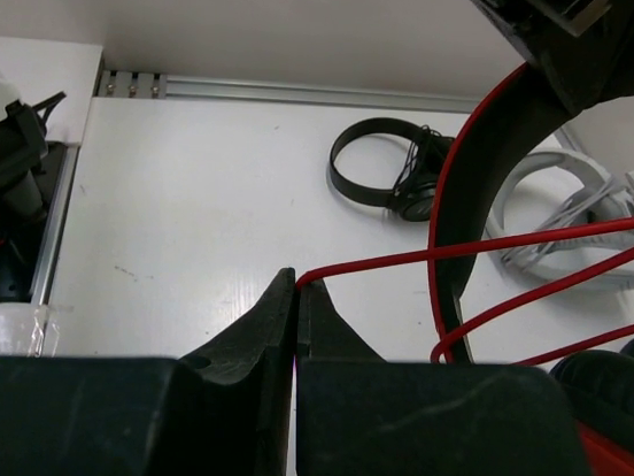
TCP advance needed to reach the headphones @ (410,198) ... 27 cm
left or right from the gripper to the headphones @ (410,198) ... right
